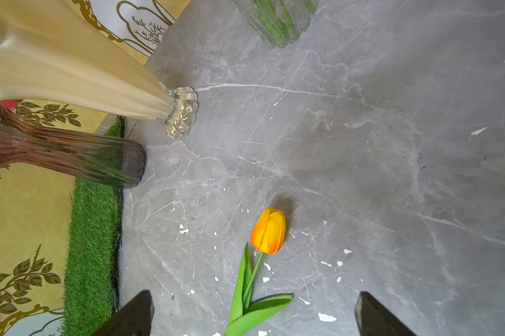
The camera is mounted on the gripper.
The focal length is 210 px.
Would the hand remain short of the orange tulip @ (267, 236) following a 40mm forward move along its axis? yes
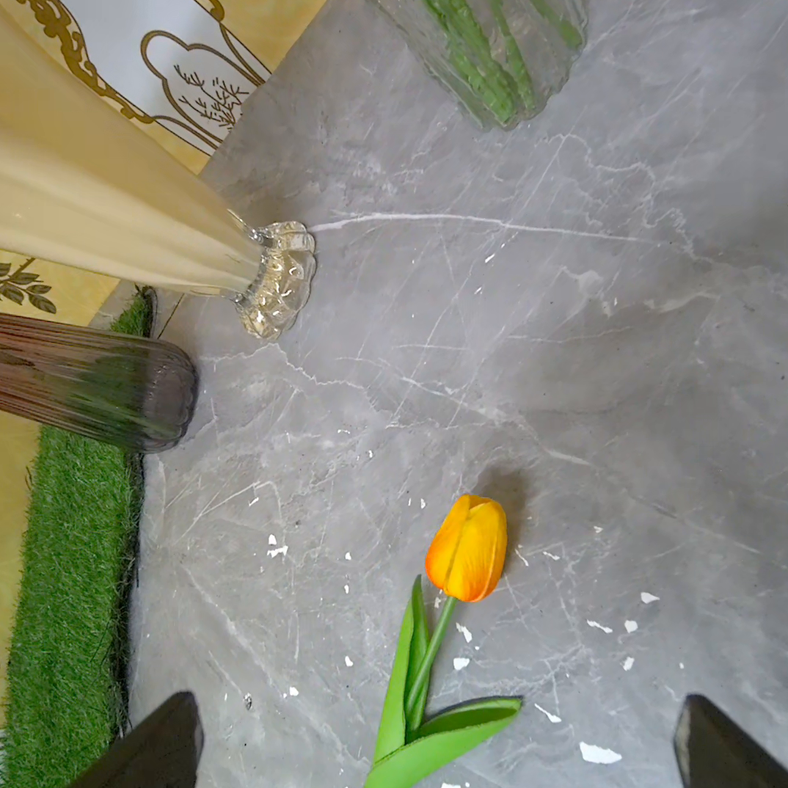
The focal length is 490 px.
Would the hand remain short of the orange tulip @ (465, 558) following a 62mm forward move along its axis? yes
